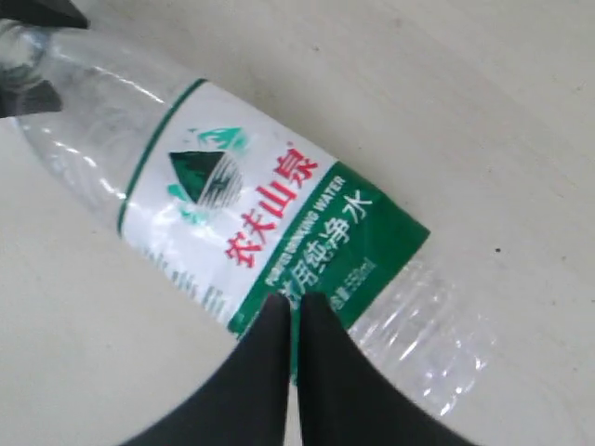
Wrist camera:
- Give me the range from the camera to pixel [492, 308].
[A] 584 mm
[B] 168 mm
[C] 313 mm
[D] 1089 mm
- B
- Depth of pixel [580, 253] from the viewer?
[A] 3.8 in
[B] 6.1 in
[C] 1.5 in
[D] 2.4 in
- B
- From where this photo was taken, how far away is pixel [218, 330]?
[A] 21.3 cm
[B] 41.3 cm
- A
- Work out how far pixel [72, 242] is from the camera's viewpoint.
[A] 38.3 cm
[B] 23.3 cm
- B
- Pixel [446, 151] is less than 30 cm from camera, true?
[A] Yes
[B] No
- A
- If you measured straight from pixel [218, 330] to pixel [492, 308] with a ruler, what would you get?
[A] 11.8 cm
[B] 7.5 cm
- A
